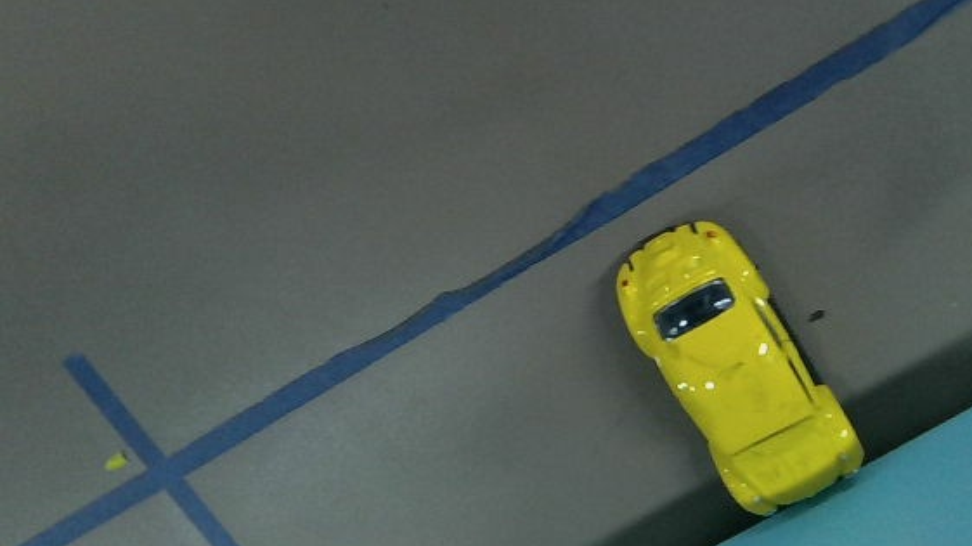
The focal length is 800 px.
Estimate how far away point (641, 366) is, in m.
0.285
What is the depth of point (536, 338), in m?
0.287
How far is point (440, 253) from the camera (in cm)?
28.1
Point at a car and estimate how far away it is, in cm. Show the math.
Position in the image: (699, 312)
Edges: (654, 236), (810, 494)
Span in the image = √((810 - 654)² + (494 - 236)²) = 301 px
Real span ≈ 9.7 cm
Distance from the camera = focal length · real span / span in the image = 800 · 9.7 / 301 = 25.8 cm
